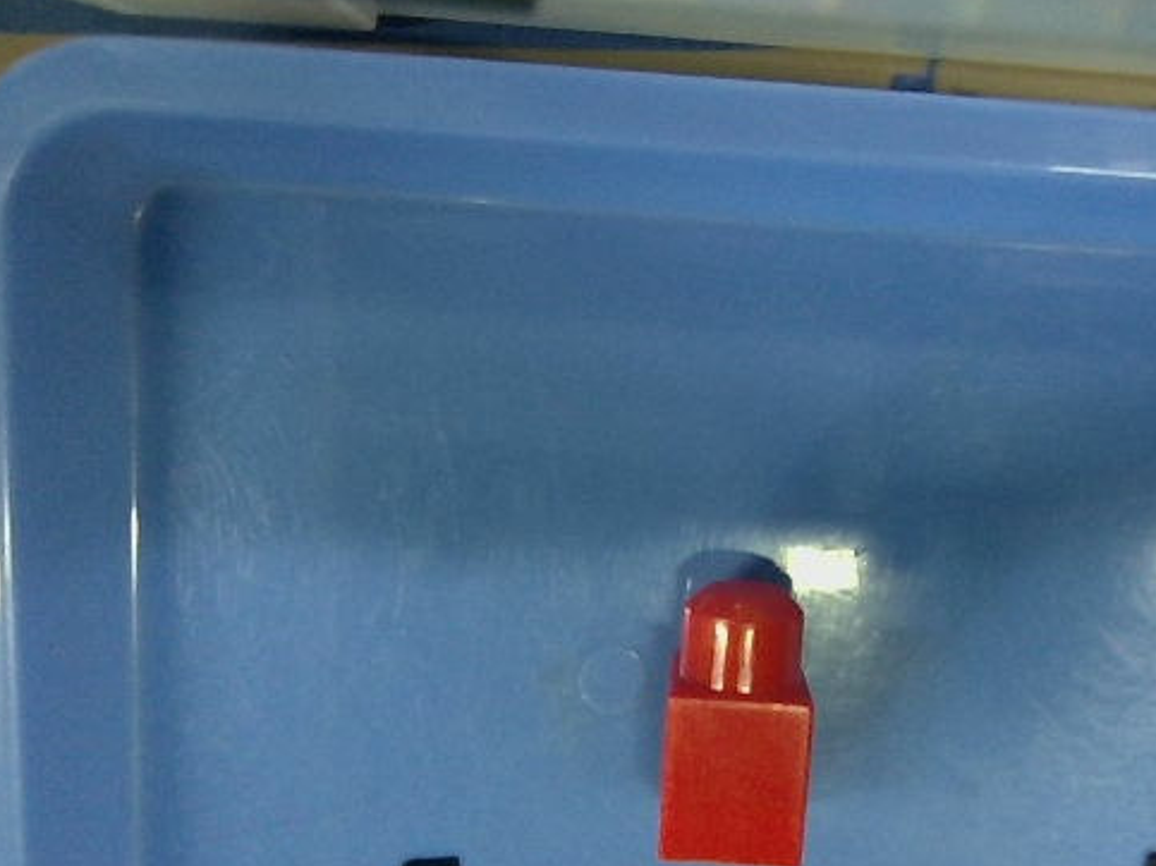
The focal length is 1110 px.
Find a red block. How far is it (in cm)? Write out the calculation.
Location: (740, 702)
Opposite edges: (730, 862), (749, 582)
Apparent size = sqrt((749 - 730)^2 + (862 - 582)^2) = 281 px
Real size ≈ 5.9 cm
Depth = focal length * real size / apparent size = 1110 * 5.9 / 281 = 23.3 cm
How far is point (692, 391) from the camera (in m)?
0.25
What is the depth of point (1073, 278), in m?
0.25
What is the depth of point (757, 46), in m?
0.24
